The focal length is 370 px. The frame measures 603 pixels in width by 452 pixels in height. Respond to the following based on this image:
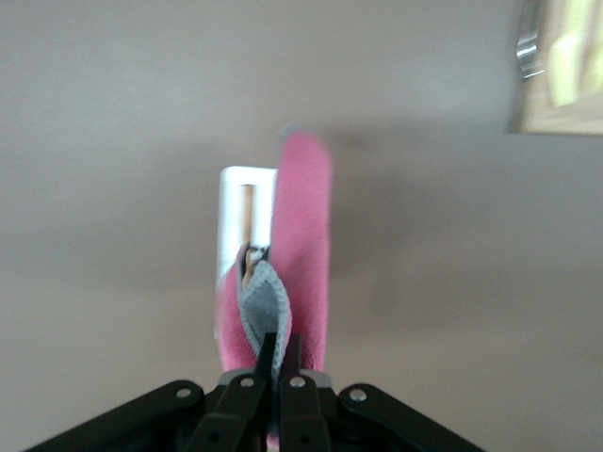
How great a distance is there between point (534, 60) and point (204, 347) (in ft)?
1.824

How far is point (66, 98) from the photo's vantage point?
0.399m

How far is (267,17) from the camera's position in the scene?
0.397 m

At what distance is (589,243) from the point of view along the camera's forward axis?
52.2cm

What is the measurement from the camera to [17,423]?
510 mm

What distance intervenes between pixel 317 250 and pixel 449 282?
1.312ft

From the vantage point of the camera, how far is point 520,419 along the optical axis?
1.990ft

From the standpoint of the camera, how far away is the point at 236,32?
39.8 cm

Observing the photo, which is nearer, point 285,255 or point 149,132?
point 285,255

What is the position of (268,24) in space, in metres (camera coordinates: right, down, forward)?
(-0.040, -0.227, 0.399)

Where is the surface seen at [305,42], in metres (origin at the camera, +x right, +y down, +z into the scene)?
(0.001, -0.211, 0.408)

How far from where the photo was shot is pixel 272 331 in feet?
0.520

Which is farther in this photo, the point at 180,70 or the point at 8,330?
the point at 8,330

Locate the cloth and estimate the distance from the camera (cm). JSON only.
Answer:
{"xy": [303, 247], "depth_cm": 17.7}

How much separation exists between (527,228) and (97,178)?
0.563 meters

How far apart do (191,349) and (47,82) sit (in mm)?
367

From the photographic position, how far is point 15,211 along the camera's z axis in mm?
428

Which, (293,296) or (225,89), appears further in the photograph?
(225,89)
